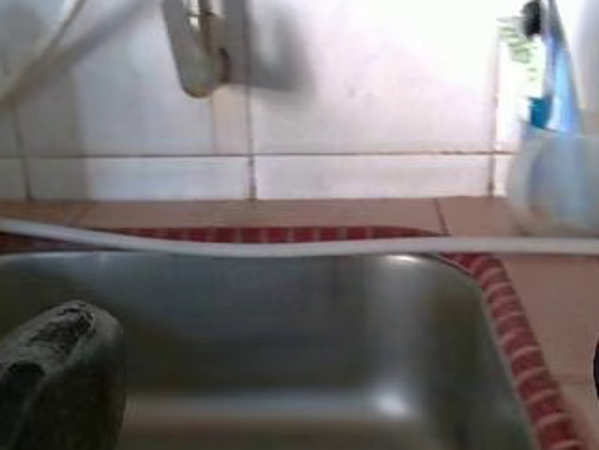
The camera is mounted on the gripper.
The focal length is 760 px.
Q: The sink at 282,383 is how far from the camera?
(1) 158.3 cm
(2) 79.2 cm
(3) 56.0 cm
(4) 112.0 cm
A: (3)
Q: Range to the point at 49,193?
(1) 16.8 cm
(2) 61.3 cm
(3) 32.1 cm
(4) 117.0 cm
A: (2)
Q: camera to the point at 368,445 distance pls
(1) 184.6 cm
(2) 342.6 cm
(3) 53.6 cm
(4) 99.5 cm
A: (3)
Q: Camera-to-point at 10,150 range?
(1) 36.0 cm
(2) 21.5 cm
(3) 60.3 cm
(4) 12.9 cm
A: (3)
Q: how far away is the point at 232,320 from the camera in this shot
(1) 178.3 cm
(2) 98.5 cm
(3) 54.4 cm
(4) 322.7 cm
A: (3)
Q: Judging from the image, how far is the sink at 282,383 from the point at 368,445?
(1) 7.9 cm
(2) 34.2 cm
(3) 71.1 cm
(4) 16.5 cm
A: (1)
Q: Tell me the distance between the point at 390,94 and the point at 172,219.
(1) 19.1 cm
(2) 10.2 cm
A: (1)
